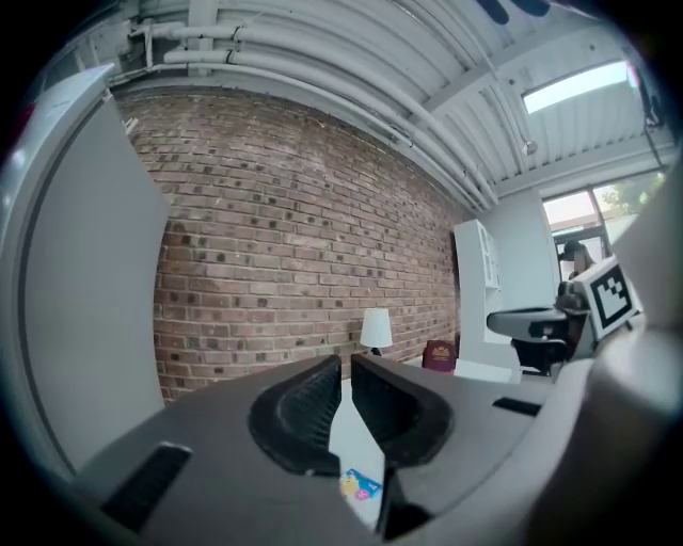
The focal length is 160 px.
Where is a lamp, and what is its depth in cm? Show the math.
Pixel: (376, 334)
Endpoints: (362, 332), (391, 332)
Span in the image = 391 − 362 = 29 px
Real span ≈ 13.8 cm
Distance = focal length × real span ÷ span in the image = 160 × 13.8 ÷ 29 = 76.1 cm
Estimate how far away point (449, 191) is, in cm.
179.7
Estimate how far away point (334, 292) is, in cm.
80.4
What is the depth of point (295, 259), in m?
0.726
